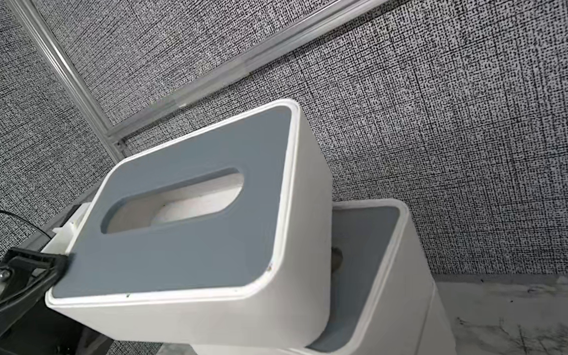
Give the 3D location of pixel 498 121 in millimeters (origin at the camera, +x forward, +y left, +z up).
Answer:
(529, -296, 73)

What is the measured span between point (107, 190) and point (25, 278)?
0.083m

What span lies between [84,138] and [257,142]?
0.777 meters

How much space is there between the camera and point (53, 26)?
0.736m

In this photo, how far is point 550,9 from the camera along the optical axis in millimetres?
446

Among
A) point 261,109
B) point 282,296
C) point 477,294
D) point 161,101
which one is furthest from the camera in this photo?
point 161,101

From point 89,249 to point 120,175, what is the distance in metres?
0.067

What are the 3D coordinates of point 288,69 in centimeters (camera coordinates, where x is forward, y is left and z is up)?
(59.8, -0.3, 17.5)

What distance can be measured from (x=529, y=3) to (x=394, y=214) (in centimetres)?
37.0

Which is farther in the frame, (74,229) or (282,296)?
(74,229)

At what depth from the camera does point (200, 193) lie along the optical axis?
217 millimetres

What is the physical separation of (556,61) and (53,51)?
3.110ft

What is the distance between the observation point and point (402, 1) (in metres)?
0.494

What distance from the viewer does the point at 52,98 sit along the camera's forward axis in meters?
0.745

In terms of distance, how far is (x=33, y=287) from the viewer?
0.662 feet

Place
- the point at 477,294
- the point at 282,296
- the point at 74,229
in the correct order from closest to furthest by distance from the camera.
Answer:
the point at 282,296 < the point at 74,229 < the point at 477,294

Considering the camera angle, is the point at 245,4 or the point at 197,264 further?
the point at 245,4

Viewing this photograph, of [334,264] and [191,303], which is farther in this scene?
[334,264]

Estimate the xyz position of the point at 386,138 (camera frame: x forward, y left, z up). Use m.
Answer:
(0.600, -0.167, 0.061)

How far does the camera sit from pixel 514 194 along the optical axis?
0.569 metres

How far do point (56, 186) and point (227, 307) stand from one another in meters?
0.767

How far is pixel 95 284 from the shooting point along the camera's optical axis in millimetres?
187

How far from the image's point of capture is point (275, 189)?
6.63 inches
